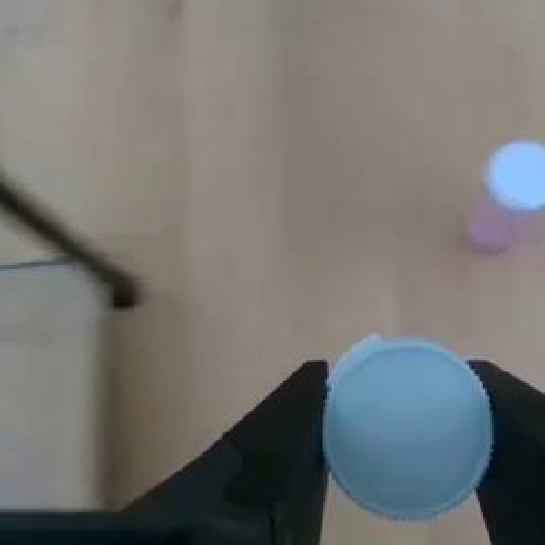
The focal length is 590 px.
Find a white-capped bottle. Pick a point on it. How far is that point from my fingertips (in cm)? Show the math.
Where the fingertips would meet: at (390, 384), depth ≈ 10.9 cm
White-capped bottle: at (406, 426), depth ≈ 8.7 cm
Ahead = object depth - fingertip depth = 8.7 - 10.9 = -2.2 cm
Right of the fingertips ≈ 0.0 cm
Down from the fingertips ≈ 0.2 cm
Distance = √(ahead² + right² + down²) = √((-2.2)² + 0.0² + 0.2²) = 2.2 cm
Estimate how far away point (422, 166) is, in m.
0.278
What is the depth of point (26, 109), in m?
0.293
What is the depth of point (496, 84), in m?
0.286
